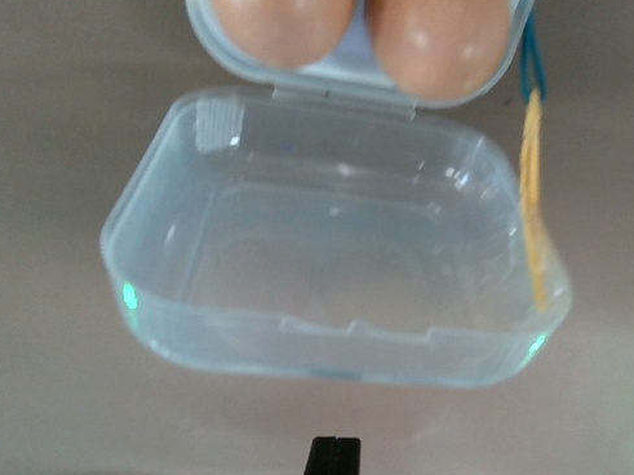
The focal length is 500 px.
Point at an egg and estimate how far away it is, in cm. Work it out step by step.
Pixel: (283, 13)
Edges: (216, 15), (351, 15)
Apparent span = 351 - 216 = 135 px
Real span ~ 3.7 cm
Distance from the camera = focal length * real span / apparent span = 500 * 3.7 / 135 = 13.7 cm
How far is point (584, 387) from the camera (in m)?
0.377
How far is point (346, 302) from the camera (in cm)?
28.5
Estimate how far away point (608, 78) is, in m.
0.202
